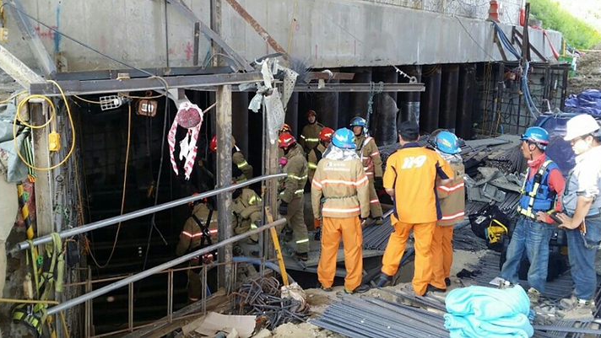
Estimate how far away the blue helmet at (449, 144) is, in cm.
651.2
